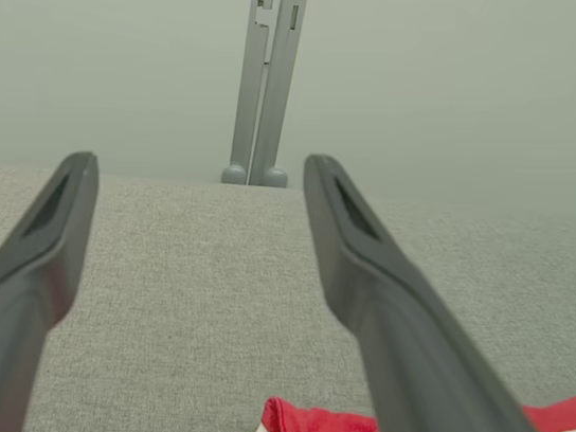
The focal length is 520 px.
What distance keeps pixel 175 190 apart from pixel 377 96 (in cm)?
46.2

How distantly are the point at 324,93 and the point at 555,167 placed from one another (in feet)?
1.410

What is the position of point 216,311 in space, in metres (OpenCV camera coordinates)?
(-0.046, 0.060, 0.336)

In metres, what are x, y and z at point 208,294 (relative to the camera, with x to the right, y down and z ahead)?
(-0.053, 0.052, 0.347)

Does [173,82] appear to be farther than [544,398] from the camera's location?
Yes

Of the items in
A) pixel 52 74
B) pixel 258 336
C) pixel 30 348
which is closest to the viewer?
pixel 30 348

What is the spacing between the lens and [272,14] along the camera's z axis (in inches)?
28.97

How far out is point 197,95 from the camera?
77.4 cm

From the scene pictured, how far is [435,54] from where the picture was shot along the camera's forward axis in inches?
32.13

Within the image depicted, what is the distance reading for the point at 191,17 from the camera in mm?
712

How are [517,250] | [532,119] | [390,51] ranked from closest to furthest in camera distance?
[517,250]
[390,51]
[532,119]

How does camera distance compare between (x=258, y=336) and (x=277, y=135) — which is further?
(x=277, y=135)

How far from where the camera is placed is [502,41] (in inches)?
32.56

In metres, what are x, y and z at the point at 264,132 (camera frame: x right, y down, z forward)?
(-0.037, -0.133, 0.830)

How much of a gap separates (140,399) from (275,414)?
71 millimetres

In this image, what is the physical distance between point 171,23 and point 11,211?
42.8cm

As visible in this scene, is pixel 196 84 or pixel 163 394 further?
pixel 196 84

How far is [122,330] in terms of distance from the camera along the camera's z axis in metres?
0.305

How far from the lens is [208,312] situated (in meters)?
0.333

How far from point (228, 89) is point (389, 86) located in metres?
0.250

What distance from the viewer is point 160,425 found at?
26.2 cm

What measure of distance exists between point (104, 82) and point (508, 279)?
578 mm

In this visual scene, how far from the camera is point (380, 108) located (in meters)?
0.846
